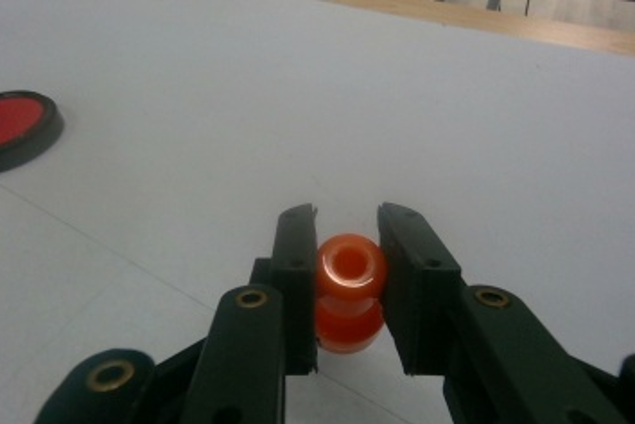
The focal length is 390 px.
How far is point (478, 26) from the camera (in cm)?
35.7
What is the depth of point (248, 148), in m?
0.225
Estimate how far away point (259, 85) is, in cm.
27.0
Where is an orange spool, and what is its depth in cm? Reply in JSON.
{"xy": [352, 266], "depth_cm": 9.4}
